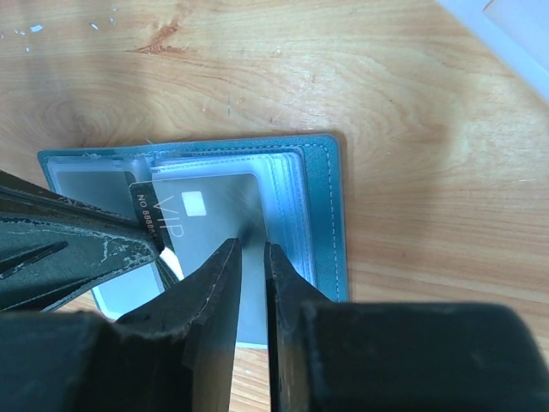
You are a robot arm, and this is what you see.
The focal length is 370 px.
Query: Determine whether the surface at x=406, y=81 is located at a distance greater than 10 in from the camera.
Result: nope
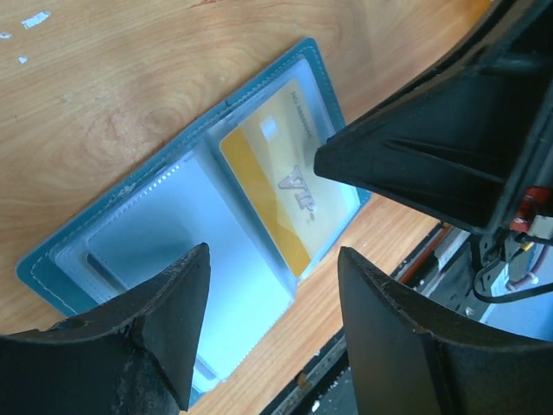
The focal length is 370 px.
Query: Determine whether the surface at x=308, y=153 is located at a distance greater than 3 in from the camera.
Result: yep
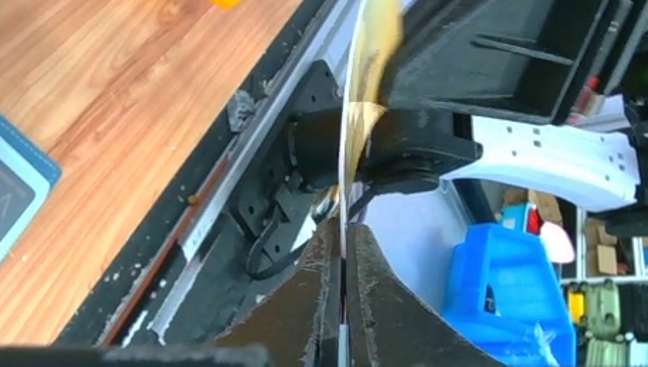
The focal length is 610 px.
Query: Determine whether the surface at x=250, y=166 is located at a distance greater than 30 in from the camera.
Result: nope
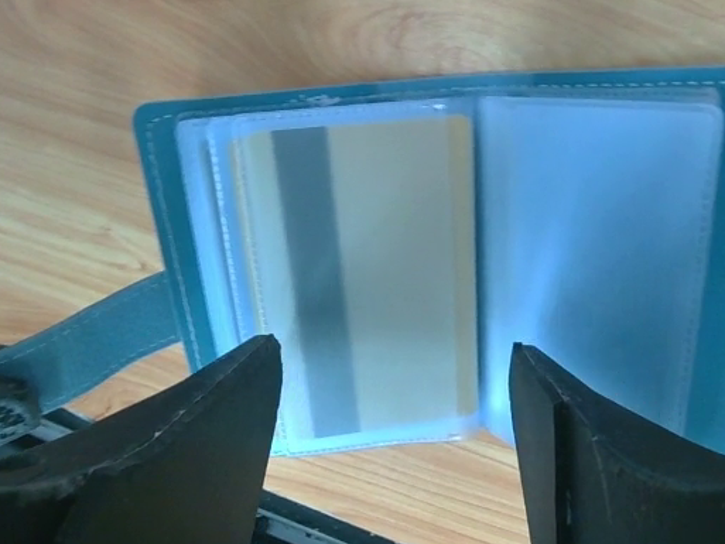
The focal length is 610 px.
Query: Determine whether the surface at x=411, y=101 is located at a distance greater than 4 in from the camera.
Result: yep
